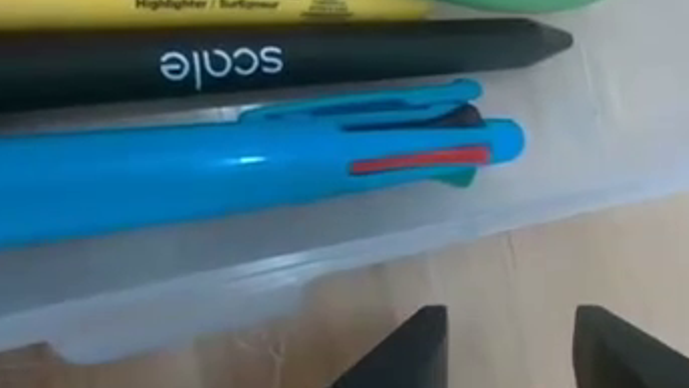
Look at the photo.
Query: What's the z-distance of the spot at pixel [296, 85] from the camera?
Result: Approx. 10.5 cm.
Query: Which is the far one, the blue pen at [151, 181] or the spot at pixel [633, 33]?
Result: The spot at pixel [633, 33].
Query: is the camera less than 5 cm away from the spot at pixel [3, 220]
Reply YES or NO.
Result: NO.
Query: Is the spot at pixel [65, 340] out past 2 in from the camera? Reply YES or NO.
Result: YES.
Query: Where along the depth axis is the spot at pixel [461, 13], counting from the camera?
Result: Approx. 12.7 cm.
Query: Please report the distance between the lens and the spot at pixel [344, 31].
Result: Approx. 10.7 cm.
